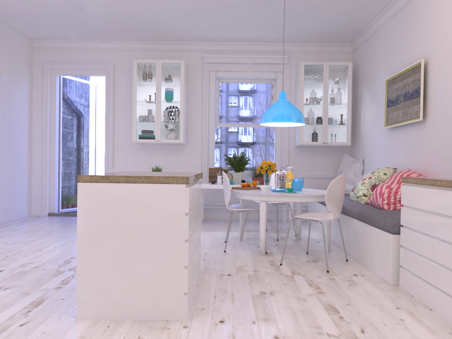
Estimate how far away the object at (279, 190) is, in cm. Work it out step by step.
Endpoints: (269, 190), (286, 190)
Actual size ≈ 18.2 cm
Size in pixels = 286 - 269 = 17 px
Focal length ≈ 390 px
Distance from the camera = focal length · actual size / size in pixels = 390 · 18.2 / 17 = 417.5 cm
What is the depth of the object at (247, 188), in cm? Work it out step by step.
Endpoints: (231, 188), (260, 188)
Actual size ≈ 34.1 cm
Size in pixels = 260 - 231 = 29 px
Distance from the camera = focal length · actual size / size in pixels = 390 · 34.1 / 29 = 458.6 cm
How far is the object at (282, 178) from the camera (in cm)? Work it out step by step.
Endpoints: (281, 169), (279, 189)
Actual size ≈ 22.3 cm
Size in pixels = √((281 - 279)² + (189 - 169)²) = 20 px
Distance from the camera = focal length · actual size / size in pixels = 390 · 22.3 / 20 = 434.9 cm
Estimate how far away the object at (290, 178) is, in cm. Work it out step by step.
Endpoints: (289, 166), (289, 187)
Actual size ≈ 24.4 cm
Size in pixels = 187 - 166 = 21 px
Distance from the camera = focal length · actual size / size in pixels = 390 · 24.4 / 21 = 453.1 cm
